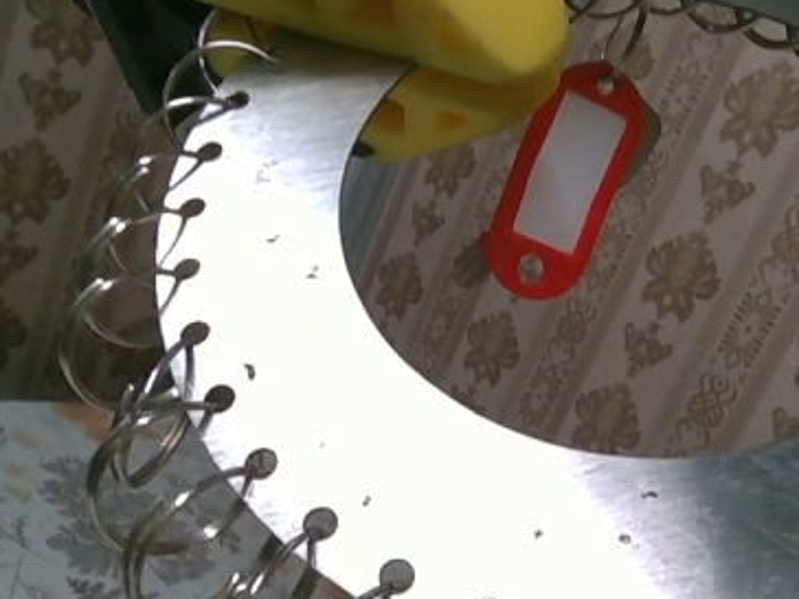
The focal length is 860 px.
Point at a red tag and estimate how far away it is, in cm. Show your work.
Pixel: (584, 134)
Edges: (516, 160), (612, 199)
Size in pixels = sqrt((612 - 516)^2 + (199 - 160)^2) = 104 px
Actual size ≈ 2.1 cm
Depth = focal length * actual size / size in pixels = 860 * 2.1 / 104 = 17.4 cm
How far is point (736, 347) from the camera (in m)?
0.644
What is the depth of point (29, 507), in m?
0.560
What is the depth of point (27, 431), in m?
0.644
